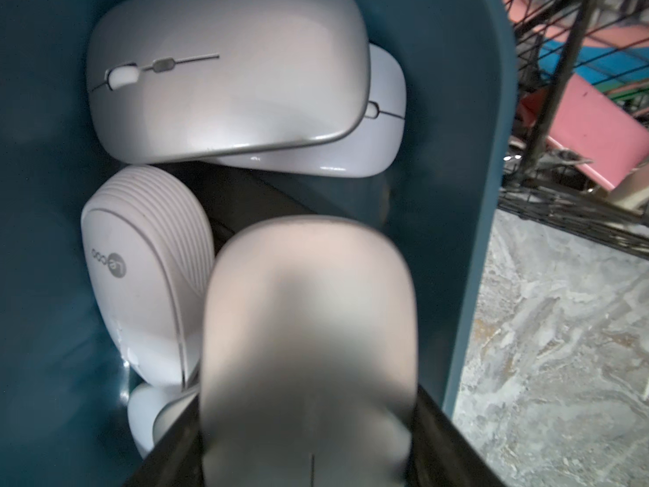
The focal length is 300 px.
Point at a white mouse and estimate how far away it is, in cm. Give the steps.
Location: (147, 238)
Edge pixels: (136, 165), (169, 387)
Span in the image = √((169 − 136)² + (387 − 165)²) = 224 px
Real span ≈ 8.4 cm
Distance = focal length × real span / span in the image = 300 × 8.4 / 224 = 11.2 cm
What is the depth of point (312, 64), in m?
0.104
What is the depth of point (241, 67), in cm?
10.2
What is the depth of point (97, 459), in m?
0.147
